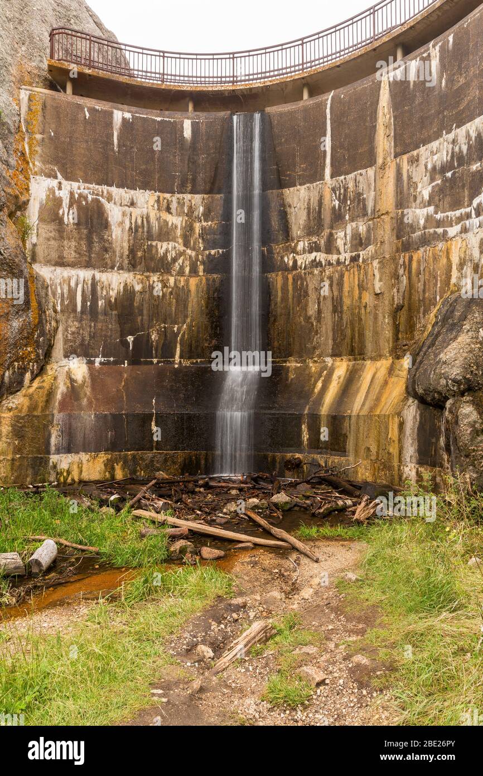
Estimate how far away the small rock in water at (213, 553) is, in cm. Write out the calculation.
Edges: (199, 550), (224, 556)
Actual span ~ 37.0 cm
Span in pixels = sqrt((224 - 199)**2 + (556 - 550)**2) = 26 px
Focal length ~ 500 px
Depth = focal length * actual span / span in pixels = 500 * 37.0 / 26 = 711.5 cm
